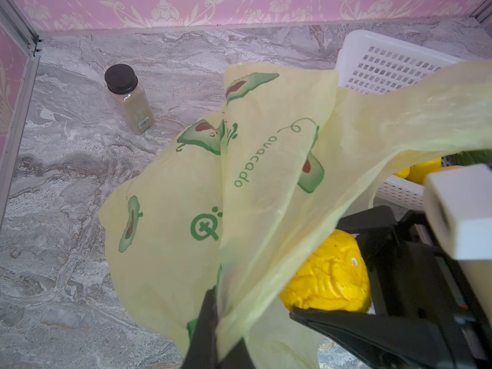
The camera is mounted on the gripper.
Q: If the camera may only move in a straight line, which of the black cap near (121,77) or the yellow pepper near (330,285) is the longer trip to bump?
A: the black cap
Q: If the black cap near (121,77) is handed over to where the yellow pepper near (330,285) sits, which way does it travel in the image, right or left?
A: right
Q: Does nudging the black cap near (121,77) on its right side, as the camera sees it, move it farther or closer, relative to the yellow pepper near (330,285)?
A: farther
